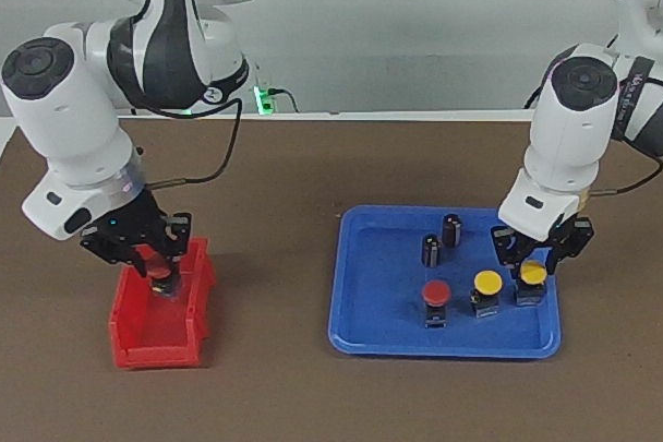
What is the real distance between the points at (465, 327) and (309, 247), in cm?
28.5
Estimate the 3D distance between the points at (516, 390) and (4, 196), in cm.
89.5
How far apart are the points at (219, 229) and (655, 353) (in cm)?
70.3
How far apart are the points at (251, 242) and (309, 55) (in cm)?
96.7
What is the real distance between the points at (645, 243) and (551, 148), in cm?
42.4
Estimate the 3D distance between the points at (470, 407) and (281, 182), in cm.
50.5
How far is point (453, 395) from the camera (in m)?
0.929
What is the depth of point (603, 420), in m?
0.914
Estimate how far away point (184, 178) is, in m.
1.151
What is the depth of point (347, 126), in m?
1.232
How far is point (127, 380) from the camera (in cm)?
93.1
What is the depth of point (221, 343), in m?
0.970
